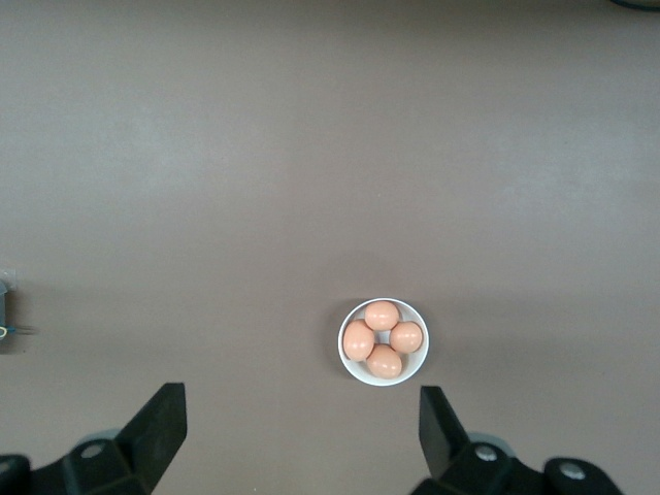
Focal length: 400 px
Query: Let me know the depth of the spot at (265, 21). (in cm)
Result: 51.9 cm
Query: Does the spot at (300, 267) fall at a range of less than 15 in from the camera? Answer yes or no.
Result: no
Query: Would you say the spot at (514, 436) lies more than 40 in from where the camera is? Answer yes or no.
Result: no
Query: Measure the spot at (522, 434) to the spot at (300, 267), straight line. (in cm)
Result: 40.9 cm
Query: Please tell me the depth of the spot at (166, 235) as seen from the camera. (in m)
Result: 0.549 m
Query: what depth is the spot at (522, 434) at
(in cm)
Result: 58.4 cm
